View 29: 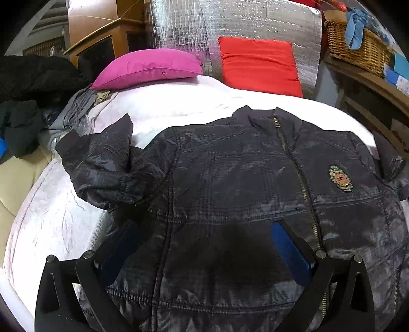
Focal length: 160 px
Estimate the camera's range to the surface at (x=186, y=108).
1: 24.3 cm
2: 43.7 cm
2
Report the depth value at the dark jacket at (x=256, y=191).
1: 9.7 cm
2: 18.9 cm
2
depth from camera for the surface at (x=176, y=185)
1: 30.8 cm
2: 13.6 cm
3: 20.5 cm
3
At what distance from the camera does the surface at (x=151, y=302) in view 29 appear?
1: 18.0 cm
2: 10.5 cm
2
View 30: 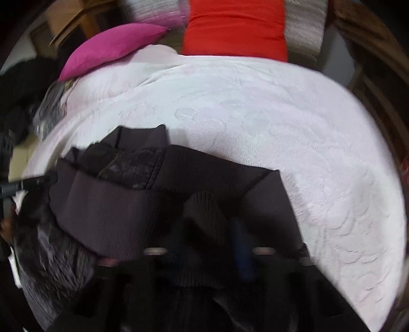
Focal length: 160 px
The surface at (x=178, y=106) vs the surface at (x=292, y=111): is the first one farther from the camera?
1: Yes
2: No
1
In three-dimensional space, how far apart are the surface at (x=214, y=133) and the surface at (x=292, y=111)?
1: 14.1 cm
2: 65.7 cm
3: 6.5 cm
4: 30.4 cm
1
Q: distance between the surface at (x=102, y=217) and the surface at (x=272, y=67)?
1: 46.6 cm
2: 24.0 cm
1
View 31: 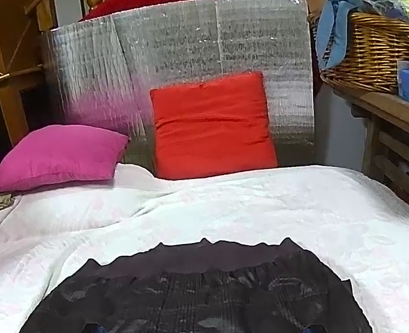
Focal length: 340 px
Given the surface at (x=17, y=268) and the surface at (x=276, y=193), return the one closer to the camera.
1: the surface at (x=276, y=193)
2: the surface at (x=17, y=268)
2
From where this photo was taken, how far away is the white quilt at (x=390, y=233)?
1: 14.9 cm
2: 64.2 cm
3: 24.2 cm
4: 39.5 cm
2
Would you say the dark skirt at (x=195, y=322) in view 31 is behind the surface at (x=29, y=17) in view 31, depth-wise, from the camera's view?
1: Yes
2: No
2
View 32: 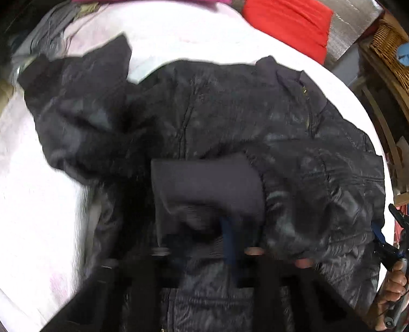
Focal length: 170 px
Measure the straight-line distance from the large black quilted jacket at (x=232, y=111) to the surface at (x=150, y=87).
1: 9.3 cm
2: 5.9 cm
1
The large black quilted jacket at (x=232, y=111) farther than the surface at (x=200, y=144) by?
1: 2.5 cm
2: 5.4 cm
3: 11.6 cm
1
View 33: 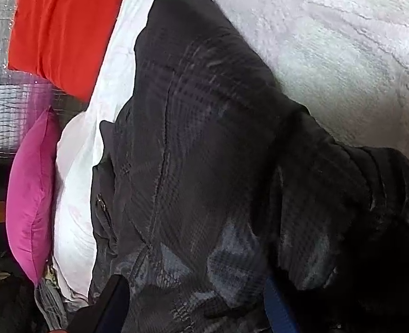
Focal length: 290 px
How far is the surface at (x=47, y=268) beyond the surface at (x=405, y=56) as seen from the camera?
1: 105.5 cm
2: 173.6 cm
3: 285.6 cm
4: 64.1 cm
4
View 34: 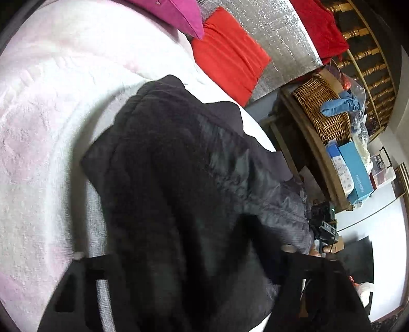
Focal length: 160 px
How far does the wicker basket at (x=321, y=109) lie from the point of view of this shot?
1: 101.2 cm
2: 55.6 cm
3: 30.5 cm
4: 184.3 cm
2
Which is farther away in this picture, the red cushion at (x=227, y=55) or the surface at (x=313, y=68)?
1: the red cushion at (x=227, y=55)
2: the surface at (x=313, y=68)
2
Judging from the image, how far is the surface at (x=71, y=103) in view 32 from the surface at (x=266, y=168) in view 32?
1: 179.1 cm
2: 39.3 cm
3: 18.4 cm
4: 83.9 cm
3
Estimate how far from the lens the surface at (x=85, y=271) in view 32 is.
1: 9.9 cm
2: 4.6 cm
1
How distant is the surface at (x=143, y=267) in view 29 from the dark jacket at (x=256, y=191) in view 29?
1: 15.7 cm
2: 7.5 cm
1
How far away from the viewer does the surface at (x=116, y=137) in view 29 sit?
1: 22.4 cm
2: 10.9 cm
1
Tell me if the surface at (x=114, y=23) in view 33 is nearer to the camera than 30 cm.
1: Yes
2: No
2
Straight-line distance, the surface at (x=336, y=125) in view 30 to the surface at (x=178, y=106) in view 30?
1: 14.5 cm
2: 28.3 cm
2
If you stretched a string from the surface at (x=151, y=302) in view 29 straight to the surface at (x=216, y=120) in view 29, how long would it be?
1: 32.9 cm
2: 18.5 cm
1
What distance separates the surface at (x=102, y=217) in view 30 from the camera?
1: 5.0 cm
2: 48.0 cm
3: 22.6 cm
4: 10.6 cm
4
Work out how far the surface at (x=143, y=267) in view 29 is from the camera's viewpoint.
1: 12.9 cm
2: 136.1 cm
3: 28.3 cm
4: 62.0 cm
1
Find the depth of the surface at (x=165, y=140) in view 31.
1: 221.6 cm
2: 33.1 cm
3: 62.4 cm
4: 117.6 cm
4
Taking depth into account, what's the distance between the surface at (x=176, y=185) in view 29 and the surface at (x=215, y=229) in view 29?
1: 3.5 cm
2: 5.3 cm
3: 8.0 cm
3
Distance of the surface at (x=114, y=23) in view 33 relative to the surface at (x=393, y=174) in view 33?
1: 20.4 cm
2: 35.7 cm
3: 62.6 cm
3
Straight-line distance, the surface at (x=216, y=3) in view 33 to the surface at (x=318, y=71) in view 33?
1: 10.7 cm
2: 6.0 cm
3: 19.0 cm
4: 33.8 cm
1
